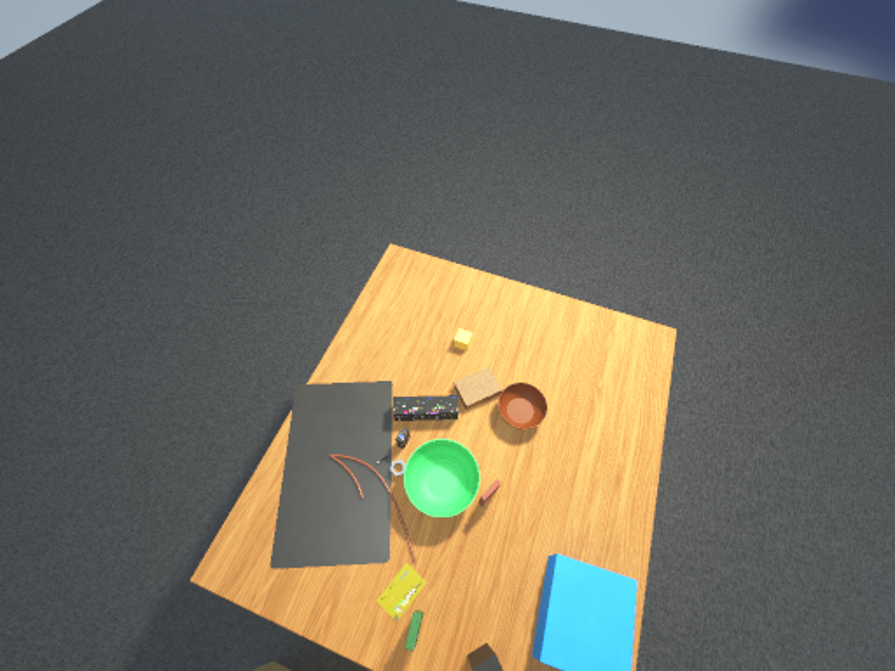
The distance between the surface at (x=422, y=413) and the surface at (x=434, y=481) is 0.150 metres.
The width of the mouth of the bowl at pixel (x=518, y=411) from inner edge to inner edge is 0.110 metres.
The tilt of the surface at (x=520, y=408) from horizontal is 2°.
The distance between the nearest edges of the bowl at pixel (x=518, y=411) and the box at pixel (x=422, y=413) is 0.092 metres.
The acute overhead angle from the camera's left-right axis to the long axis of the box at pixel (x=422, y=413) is 2°.
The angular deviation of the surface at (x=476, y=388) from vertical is 89°.
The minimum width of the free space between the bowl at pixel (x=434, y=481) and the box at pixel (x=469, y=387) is 0.102 metres.
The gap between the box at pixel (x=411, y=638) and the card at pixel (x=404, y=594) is 0.014 metres.
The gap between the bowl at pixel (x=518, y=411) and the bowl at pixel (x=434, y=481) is 0.114 metres.
